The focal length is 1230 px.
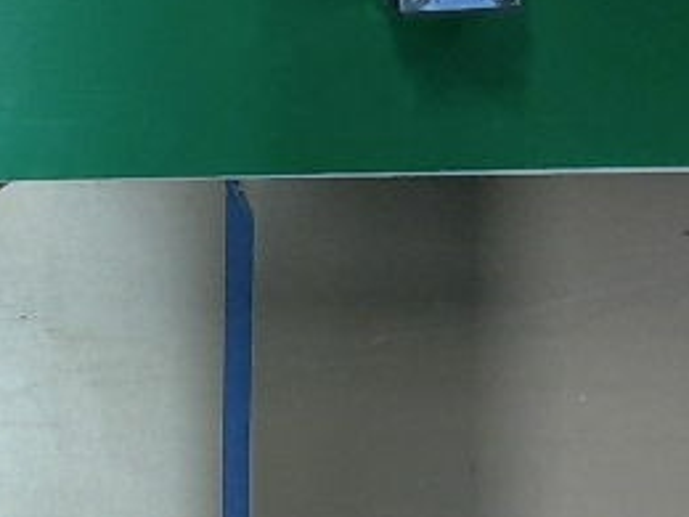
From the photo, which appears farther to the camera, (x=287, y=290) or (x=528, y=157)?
(x=287, y=290)

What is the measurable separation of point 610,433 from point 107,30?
9.36 inches

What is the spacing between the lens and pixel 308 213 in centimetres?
43.7

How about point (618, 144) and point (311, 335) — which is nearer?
point (618, 144)

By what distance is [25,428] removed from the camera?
440mm

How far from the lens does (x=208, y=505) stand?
0.453 metres

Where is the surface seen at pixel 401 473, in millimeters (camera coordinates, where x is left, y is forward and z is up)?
(-20, 459, -79)

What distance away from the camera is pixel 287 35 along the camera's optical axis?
0.361 meters

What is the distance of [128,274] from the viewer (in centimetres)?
43.4

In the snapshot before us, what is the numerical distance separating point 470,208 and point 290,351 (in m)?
0.082

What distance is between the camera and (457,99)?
370 mm

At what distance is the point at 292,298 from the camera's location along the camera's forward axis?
1.451 feet

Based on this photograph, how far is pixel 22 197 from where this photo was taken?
1.392ft

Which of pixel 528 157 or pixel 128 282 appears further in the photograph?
pixel 128 282

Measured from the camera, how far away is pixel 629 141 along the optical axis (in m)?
0.377

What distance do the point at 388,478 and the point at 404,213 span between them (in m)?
0.098

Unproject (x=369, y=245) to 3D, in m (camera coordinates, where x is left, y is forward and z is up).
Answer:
(-0.009, 0.442, 0.005)

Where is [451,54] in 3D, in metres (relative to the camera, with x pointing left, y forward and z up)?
(-0.031, 0.368, 0.060)

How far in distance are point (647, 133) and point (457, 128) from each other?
0.186 ft

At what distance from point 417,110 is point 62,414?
0.175 metres

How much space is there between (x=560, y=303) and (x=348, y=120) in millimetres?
129
